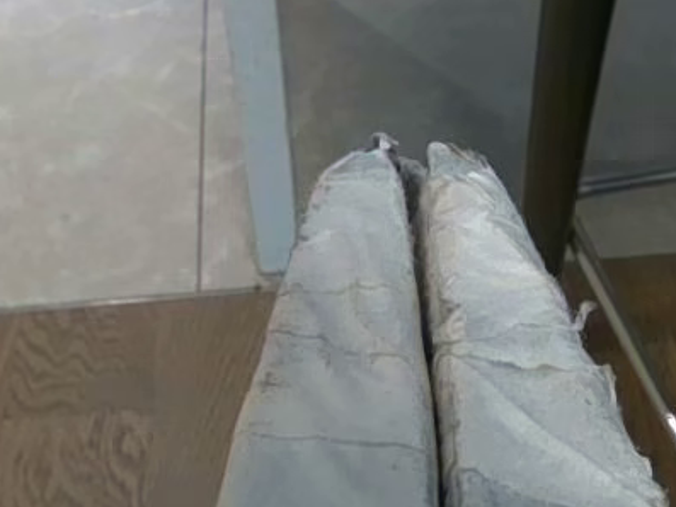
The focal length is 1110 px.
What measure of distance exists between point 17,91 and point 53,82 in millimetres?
42

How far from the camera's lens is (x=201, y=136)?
120.5 centimetres

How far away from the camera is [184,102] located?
125.4cm

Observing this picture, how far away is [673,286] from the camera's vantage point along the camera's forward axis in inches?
40.37

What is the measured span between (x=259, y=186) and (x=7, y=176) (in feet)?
1.120

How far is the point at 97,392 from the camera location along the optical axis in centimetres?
95.6

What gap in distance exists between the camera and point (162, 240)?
42.78 inches

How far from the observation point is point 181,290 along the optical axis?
103.9 centimetres

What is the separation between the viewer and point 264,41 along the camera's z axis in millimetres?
872

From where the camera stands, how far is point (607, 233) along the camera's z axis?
1082 mm

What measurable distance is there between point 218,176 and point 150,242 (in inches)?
4.63

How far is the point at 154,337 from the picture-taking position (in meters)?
0.999

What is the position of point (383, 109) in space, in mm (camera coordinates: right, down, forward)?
(49, -161, 1234)

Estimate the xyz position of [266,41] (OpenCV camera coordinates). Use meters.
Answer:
(-0.058, -0.168, 0.872)

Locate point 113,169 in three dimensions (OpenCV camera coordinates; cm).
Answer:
(-24.0, -9.0, 116.8)
